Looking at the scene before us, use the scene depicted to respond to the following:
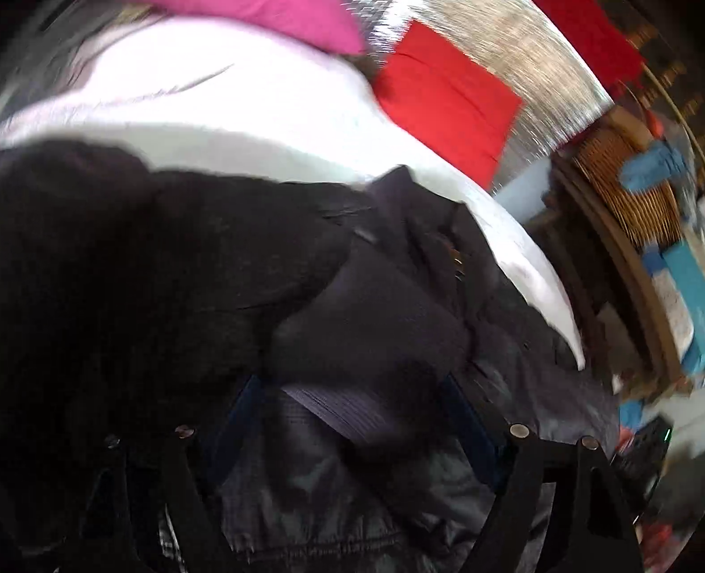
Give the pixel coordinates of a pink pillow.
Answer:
(279,13)

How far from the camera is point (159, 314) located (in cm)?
9.9

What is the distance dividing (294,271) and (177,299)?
62 mm

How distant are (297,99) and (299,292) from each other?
0.975ft

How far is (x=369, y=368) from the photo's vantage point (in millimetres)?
120

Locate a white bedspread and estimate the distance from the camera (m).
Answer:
[244, 112], 0.259 m

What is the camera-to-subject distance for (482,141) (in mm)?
572

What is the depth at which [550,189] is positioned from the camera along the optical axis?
30.64 inches

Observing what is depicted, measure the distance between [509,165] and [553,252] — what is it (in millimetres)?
391

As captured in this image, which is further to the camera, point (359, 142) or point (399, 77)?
point (399, 77)

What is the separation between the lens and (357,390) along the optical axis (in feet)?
0.378

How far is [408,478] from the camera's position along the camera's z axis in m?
0.104

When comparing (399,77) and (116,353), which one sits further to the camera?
(399,77)

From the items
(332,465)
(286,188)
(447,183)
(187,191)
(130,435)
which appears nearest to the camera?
(130,435)

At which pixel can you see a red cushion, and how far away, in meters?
(445, 99), 0.526 meters

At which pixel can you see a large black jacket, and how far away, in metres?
[181,273], 0.113 metres

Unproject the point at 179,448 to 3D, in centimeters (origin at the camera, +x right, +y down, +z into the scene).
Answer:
(-5.0, 4.6, 5.7)

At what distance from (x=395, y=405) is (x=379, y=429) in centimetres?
1.3

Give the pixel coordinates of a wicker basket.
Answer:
[625,195]

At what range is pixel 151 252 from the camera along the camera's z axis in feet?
0.350

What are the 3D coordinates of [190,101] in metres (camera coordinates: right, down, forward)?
(-0.189, -0.223, 0.227)

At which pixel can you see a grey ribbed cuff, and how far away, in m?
(350, 411), 0.112 m

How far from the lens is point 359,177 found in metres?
0.281
